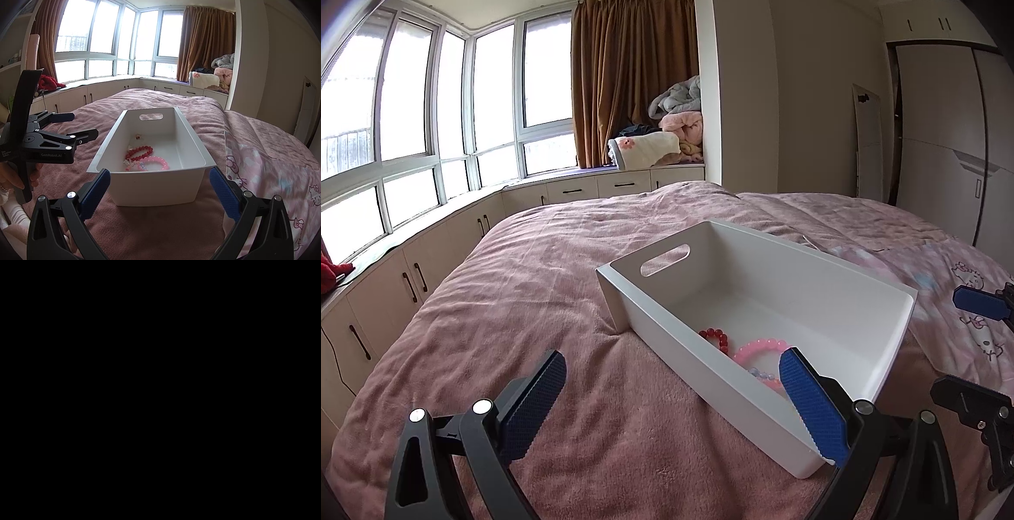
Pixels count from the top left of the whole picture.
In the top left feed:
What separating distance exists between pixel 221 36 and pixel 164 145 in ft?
7.825

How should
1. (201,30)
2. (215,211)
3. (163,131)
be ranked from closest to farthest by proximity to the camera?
(215,211) → (163,131) → (201,30)

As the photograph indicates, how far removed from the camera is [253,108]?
117.6 centimetres

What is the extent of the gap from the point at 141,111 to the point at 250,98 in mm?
1402

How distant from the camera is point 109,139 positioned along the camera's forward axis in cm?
22.9

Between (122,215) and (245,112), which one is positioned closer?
(122,215)

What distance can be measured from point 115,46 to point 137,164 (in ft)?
8.081

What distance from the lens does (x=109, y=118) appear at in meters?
0.514

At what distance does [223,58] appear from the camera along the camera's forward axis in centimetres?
158.1

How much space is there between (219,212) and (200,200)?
46mm

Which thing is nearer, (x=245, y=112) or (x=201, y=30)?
(x=245, y=112)

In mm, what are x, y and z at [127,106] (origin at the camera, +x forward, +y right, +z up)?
(668, -187, 152)

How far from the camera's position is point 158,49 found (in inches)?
84.96

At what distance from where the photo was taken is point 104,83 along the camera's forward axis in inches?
50.10

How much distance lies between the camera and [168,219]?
0.564 feet

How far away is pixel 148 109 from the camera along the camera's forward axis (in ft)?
1.338

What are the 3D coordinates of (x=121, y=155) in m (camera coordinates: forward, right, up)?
(0.293, -0.096, -0.055)
